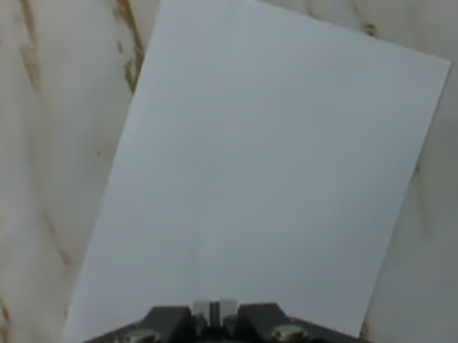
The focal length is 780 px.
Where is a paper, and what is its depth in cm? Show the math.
Pixel: (283, 109)
Opposite edges: (116, 159), (387, 244)
Span in pixels = √((387 − 116)² + (244 − 159)²) = 284 px
Physical span ≈ 20.6 cm
Distance from the camera = focal length × physical span / span in pixels = 780 × 20.6 / 284 = 56.6 cm
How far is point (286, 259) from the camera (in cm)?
56.7
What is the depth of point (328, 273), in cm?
56.6
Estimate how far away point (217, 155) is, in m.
0.565
